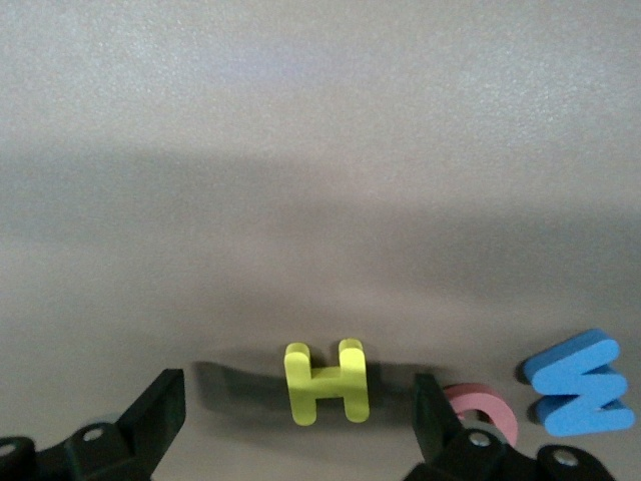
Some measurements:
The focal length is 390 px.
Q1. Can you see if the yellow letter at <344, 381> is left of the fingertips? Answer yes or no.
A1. no

